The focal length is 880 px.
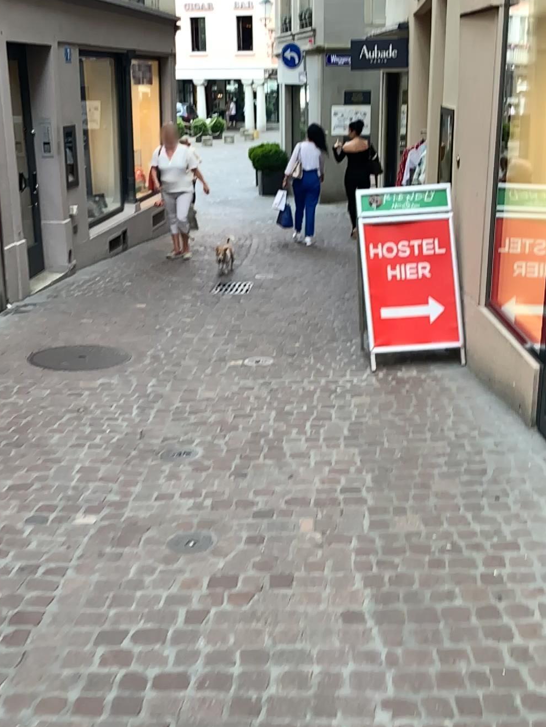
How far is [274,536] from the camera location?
340 centimetres

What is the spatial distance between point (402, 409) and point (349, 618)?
2.03 meters

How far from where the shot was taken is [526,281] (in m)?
4.35

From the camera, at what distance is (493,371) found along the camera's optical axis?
4.93 m

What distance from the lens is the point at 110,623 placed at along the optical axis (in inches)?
113

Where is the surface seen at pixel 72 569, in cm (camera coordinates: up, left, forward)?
(-74, 72, 321)

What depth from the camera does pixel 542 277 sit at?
415 centimetres

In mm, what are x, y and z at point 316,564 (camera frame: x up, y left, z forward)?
(-721, -155, 3175)

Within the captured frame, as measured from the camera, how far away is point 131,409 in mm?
4885

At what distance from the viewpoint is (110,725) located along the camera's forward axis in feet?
7.81

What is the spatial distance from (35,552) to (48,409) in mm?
1671

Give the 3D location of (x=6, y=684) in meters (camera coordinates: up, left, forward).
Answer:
(-0.91, 0.76, 2.56)

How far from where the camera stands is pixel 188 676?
2575 mm

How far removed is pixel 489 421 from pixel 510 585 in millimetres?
1604

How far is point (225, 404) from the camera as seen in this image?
491 cm
